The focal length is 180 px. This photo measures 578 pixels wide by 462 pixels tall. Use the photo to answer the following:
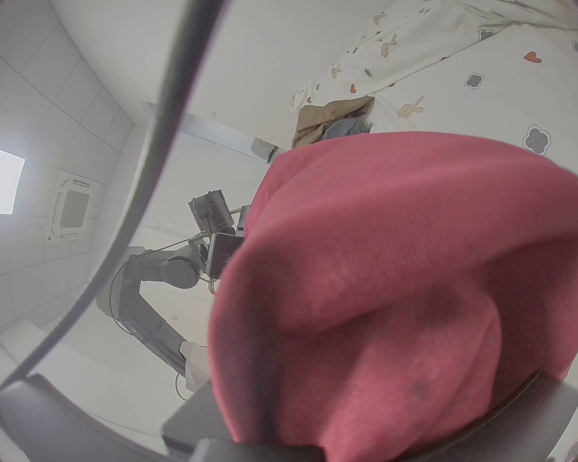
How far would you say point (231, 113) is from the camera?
1759 mm

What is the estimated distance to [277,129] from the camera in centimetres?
181.3

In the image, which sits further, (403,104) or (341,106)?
(341,106)

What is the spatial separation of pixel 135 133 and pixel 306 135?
3.536 metres

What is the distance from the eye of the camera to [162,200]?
2633mm

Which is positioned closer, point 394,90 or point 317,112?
point 394,90

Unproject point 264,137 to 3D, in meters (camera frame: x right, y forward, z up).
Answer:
(-0.286, 2.002, 1.095)

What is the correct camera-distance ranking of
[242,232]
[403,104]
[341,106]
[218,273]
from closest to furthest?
[218,273] < [242,232] < [403,104] < [341,106]

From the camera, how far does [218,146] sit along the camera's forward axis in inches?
123.41

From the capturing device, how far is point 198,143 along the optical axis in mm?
2988

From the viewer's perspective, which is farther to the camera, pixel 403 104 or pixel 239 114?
pixel 239 114

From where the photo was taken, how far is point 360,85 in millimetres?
608

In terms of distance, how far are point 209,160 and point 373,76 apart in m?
3.154

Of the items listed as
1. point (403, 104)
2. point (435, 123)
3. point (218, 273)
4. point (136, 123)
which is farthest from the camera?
point (136, 123)

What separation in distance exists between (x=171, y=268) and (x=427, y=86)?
2.221ft

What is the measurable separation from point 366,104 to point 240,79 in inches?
47.85

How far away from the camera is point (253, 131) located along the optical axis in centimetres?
197.9

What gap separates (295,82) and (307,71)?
160 millimetres

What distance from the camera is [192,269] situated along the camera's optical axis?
0.266 metres

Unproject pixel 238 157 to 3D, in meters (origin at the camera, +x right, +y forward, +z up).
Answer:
(-0.951, 3.267, 1.396)

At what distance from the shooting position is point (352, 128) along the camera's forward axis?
1.641 feet

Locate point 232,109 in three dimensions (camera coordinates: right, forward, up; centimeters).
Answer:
(-58.9, 166.0, 127.1)

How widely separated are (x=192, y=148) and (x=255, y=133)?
1695 mm
